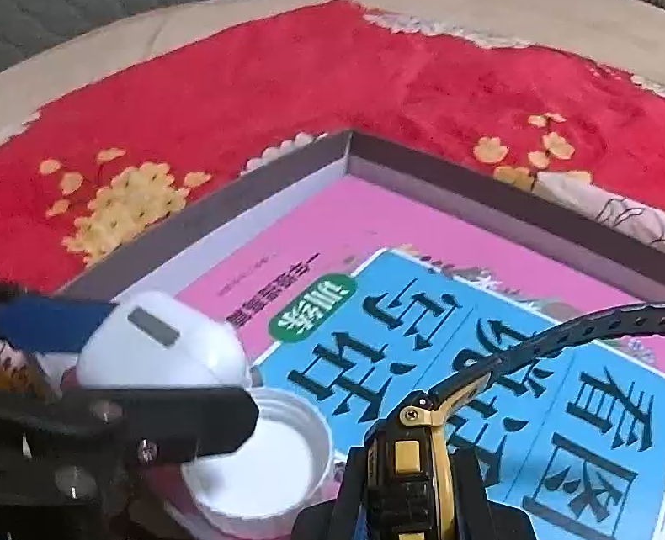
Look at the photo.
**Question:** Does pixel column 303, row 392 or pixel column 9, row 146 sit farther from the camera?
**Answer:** pixel column 9, row 146

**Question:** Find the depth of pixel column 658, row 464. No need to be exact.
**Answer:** 16 centimeters

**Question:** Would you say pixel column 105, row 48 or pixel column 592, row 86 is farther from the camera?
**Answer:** pixel column 105, row 48

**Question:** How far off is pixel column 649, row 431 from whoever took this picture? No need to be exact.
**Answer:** 17 centimeters

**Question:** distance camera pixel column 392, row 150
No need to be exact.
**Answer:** 30 centimeters

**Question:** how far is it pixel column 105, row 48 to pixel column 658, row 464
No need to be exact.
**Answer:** 68 centimeters

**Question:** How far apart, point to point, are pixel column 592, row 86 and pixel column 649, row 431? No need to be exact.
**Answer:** 44 centimeters

